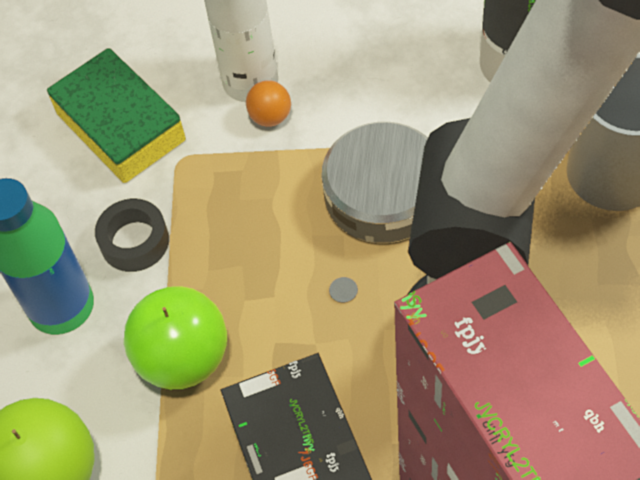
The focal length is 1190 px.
**Tell me the distance from the camera to the sponge located at (117, 114).**
870 mm

**What depth would a depth sensor at the camera report for the spot at pixel (464, 297)?**
482 mm

**The mug located at (610, 149) closer than 1000 mm to the lens? (Y/N)**
Y

**Work out how far the spot at pixel (584, 123) is from the camera's viewpoint.**
539 mm

**how much behind the spot at pixel (639, 13) is the coin located at (343, 290)**
366 mm

**Say the depth of the spot at pixel (89, 462).**
727 mm

**Distance of the sponge located at (117, 114) relative to the coin located at (343, 290)?**
214 mm

**Let me check the distance from the mug located at (610, 149) to the spot at pixel (584, 123).**
247 mm

